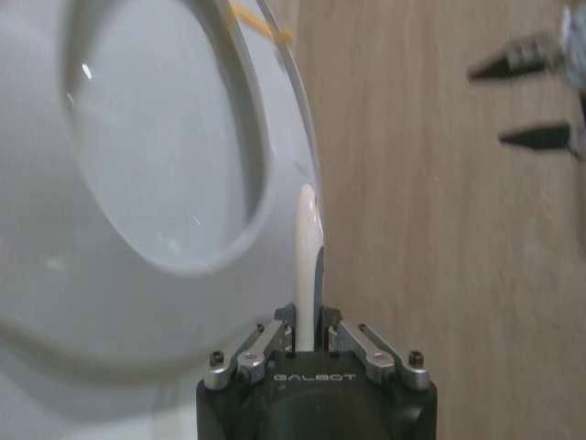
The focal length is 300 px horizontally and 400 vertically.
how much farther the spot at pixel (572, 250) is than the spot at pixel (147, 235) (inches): 5.6
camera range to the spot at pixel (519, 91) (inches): 20.9
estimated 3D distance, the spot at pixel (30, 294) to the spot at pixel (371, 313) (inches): 23.3
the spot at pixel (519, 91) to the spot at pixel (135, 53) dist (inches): 24.3
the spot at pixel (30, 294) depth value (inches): 7.3
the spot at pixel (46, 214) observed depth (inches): 7.4
